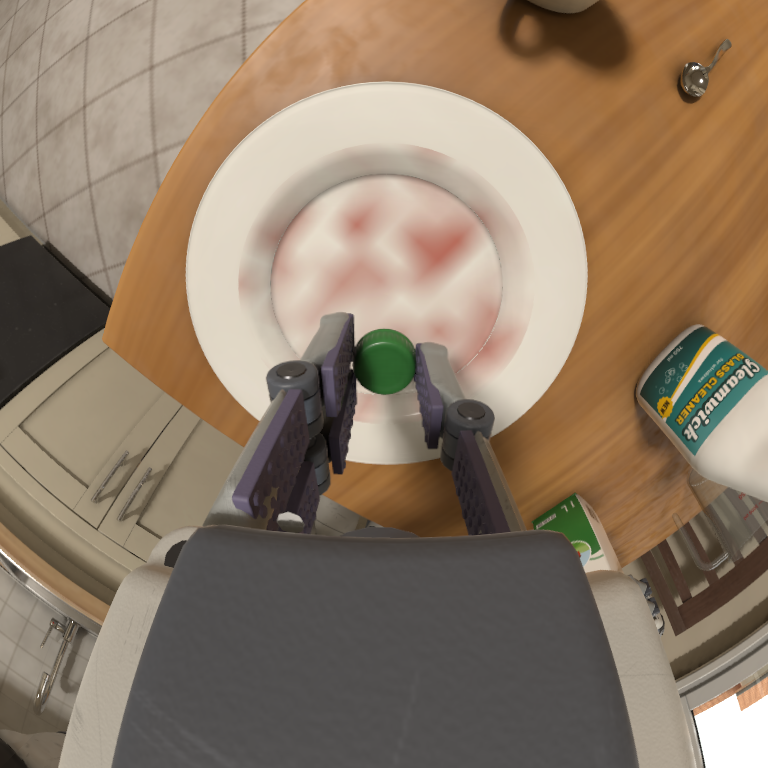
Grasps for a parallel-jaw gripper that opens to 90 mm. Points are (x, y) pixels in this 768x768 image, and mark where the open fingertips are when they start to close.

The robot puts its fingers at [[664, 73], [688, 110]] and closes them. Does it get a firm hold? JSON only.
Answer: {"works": false, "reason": "slips"}

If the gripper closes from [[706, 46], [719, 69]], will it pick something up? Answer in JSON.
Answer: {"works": true}

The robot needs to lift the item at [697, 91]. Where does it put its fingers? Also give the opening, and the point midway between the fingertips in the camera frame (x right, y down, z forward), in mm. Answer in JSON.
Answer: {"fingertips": [[696, 52], [713, 79]], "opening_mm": 28, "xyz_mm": [271, -268, 92]}

